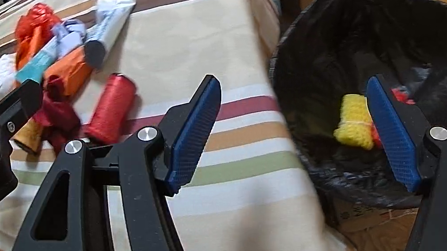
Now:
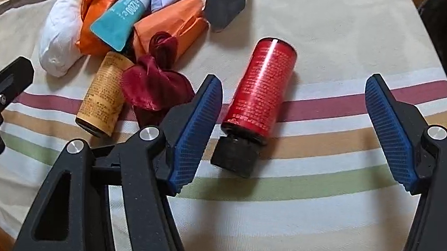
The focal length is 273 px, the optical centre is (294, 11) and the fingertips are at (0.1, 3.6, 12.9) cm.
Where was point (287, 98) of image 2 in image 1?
[131, 117]
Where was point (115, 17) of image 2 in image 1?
[31, 68]
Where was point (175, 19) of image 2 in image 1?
[68, 65]
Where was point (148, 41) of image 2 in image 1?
[51, 83]
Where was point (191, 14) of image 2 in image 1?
[77, 61]
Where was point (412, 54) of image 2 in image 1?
[233, 75]
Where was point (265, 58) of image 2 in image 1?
[110, 89]
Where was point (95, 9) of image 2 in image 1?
[22, 63]
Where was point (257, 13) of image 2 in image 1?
[124, 55]
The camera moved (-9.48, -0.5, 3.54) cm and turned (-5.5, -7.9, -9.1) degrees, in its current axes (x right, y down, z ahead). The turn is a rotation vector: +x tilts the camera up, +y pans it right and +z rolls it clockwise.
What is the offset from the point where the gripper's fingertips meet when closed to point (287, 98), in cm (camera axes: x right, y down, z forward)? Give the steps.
Match in image 1: (131, 117)
Lens distortion: too large to triangulate
Estimated depth ≈ 14.0 cm
Right of the camera = (x - centre x) · depth / focal length = (287 - 294) · 14.0 / 273 = -0.4 cm
Down from the camera = (y - centre y) · depth / focal length = (98 - 11) · 14.0 / 273 = 4.5 cm
From the fingertips = (right, down, depth) - fingertips = (-0.4, 4.5, 14.0) - (0.1, 3.6, 12.9) = (-0.5, 0.9, 1.1) cm
Would closing now pinch that exact spot? maybe
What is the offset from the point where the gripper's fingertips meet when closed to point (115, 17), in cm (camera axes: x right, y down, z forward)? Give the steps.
Match in image 1: (31, 68)
Lens distortion: too large to triangulate
Estimated depth ≈ 14.0 cm
Right of the camera ≈ -10.9 cm
Down from the camera ≈ 0.4 cm
From the fingertips = (right, down, depth) - fingertips = (-10.9, 0.4, 14.0) - (0.1, 3.6, 12.9) = (-11.0, -3.2, 1.1) cm
Would closing now pinch that exact spot? no
